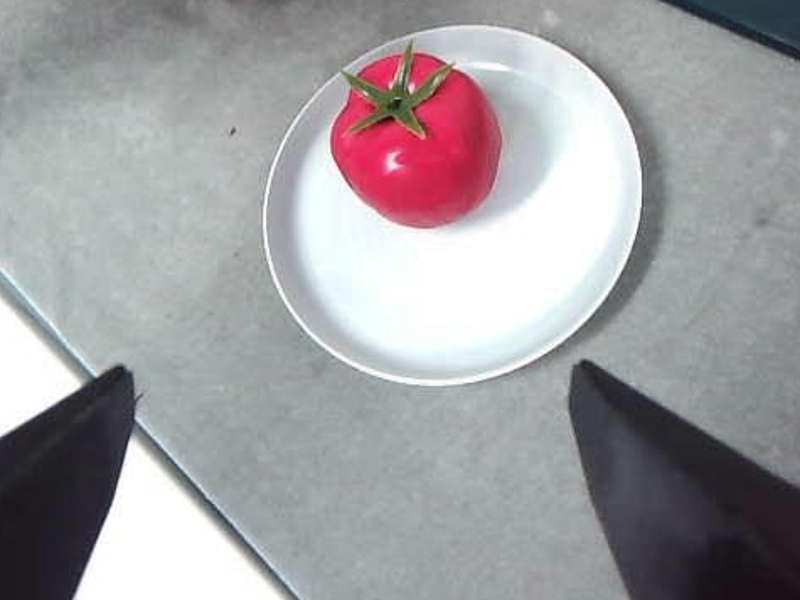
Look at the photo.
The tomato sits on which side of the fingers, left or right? Right
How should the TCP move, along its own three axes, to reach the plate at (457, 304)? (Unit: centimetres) Right 5.0 centimetres, down 10.3 centimetres, forward 21.5 centimetres
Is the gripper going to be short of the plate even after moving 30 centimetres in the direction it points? Nope
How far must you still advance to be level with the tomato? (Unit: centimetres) 20.8 centimetres
